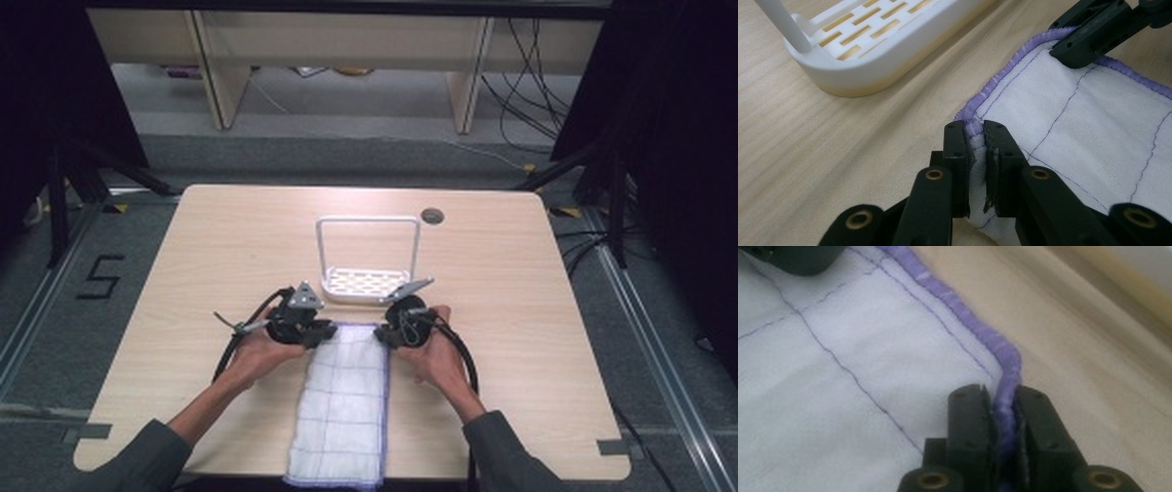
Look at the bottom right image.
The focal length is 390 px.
between the spot at (982, 467) and the spot at (1120, 304) which is further from camera
Tell me briefly.
The spot at (1120, 304), by depth.
Which is the more faraway one, the spot at (966, 489) or the spot at (830, 424)? Tell me briefly.
It's the spot at (830, 424).
5.1 inches: is the purple hem at (1005, 418) farther than that from the camera?
No.
Report the depth value at the spot at (1059, 343). Tell me briefly.
5 inches, roughly.
I need to know which is nearer the camera, the spot at (1160, 332) or the spot at (1038, 489). Tell me briefly.
The nearer one is the spot at (1038, 489).
